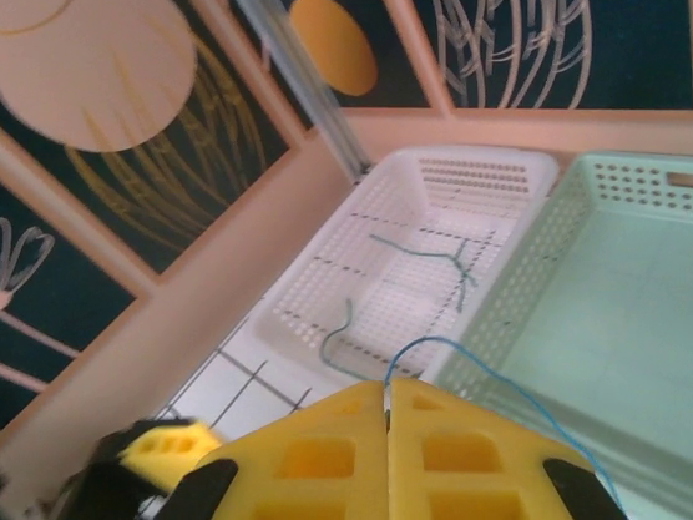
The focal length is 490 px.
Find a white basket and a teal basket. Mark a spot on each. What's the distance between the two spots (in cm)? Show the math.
White basket: pixel (431, 201), depth ≈ 73.0 cm
Teal basket: pixel (628, 311), depth ≈ 49.2 cm
Gap across the image ≈ 21.1 cm
Depth gap = 73.0 - 49.2 = 23.8 cm
Distance = sqrt(gap across the image^2 + depth gap^2) = sqrt(21.1^2 + 23.8^2) = 31.8 cm
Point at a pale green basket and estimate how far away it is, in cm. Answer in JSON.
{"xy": [608, 221], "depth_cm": 58.0}
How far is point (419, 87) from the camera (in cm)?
72.0
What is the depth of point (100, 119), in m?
0.658
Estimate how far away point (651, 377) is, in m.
0.439
